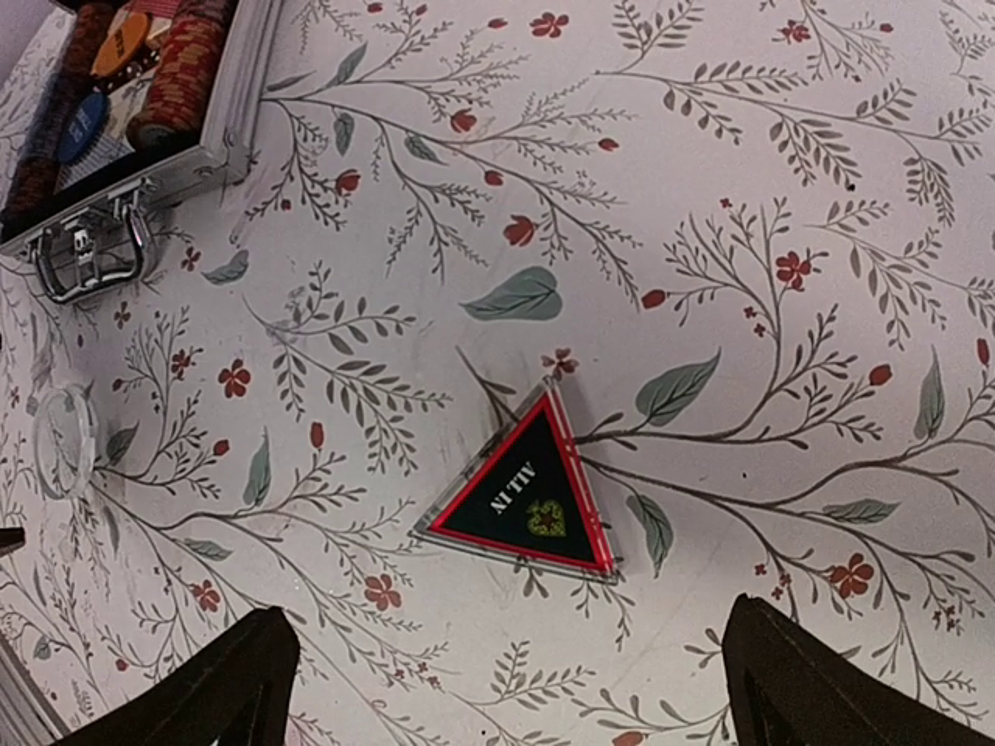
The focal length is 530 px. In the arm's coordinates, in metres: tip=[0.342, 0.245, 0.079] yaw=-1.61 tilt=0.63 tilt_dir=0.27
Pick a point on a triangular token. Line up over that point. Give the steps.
Triangular token: at (520, 501)
Where the gripper would land: (553, 568)
Offset right in the image ≈ -0.010 m
Offset up in the image ≈ 0.022 m
Image right, in the arm's axes = (cos(yaw), sin(yaw)) = (cos(-1.61), sin(-1.61)) = (-0.039, -0.999)
Image up, in the arm's axes = (-sin(yaw), cos(yaw)) = (0.999, -0.039)
Move = offset right · image right + offset up · image up = -0.010 · (-0.039, -0.999) + 0.022 · (0.999, -0.039) = (0.022, 0.009) m
Goal = tip + move = (0.342, 0.245) + (0.022, 0.009) = (0.364, 0.254) m
Length of the move = √(0.022² + 0.009²) = 0.024 m
Lined up before moving (within 0.02 m)? 0.024 ≥ 0.02, so no
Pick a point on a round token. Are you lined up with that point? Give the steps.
Round token: at (87, 120)
Where the gripper would land: (553, 568)
Offset right in the image ≈ -0.255 m
Offset up in the image ≈ 0.223 m
Image right, in the arm's axes = (cos(yaw), sin(yaw)) = (cos(-1.61), sin(-1.61)) = (-0.039, -0.999)
Image up, in the arm's axes = (-sin(yaw), cos(yaw)) = (0.999, -0.039)
Move = offset right · image right + offset up · image up = -0.255 · (-0.039, -0.999) + 0.223 · (0.999, -0.039) = (0.233, 0.246) m
Goal = tip + move = (0.342, 0.245) + (0.233, 0.246) = (0.575, 0.491) m
Length of the move = √(0.233² + 0.246²) = 0.339 m
Lined up (within 0.02 m)? 0.339 ≥ 0.02, so no
